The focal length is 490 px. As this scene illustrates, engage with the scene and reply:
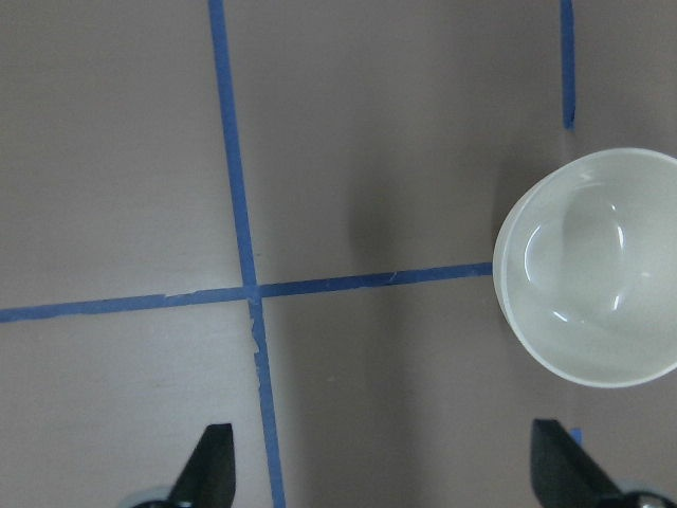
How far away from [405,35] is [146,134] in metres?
0.195

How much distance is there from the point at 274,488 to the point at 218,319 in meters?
0.142

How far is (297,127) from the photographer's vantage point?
349 millimetres

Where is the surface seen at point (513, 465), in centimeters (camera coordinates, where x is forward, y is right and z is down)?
(39.2, 13.8, 16.7)

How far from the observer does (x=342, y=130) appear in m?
0.351

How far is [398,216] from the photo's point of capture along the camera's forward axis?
0.361 meters

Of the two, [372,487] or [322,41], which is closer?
[322,41]

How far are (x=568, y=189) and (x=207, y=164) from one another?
0.261 m

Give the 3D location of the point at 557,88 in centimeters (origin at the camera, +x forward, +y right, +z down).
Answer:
(35.5, 15.7, -12.2)

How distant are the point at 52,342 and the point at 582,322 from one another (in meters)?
0.396

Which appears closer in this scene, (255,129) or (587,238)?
(255,129)

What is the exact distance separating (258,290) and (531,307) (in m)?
0.203

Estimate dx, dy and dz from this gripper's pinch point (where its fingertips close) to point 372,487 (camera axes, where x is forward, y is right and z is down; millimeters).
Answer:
(228, 13, 126)

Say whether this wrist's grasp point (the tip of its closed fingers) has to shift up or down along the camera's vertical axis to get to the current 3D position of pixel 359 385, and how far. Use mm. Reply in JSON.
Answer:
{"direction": "down", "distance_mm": 42}

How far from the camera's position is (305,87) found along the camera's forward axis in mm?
345

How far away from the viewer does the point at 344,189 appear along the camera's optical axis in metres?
0.356

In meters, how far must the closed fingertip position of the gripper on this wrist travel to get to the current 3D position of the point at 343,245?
0.212

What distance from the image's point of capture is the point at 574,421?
391 millimetres

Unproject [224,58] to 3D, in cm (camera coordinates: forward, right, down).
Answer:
(34.0, -8.1, -13.7)

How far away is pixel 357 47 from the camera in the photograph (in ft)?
1.127

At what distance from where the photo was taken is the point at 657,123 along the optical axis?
1.193 ft

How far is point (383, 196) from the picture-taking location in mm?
358

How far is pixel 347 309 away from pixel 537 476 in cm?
23.4

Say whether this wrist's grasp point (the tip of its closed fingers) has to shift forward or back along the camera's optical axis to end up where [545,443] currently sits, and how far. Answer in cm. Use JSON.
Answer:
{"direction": "back", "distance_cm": 2.6}
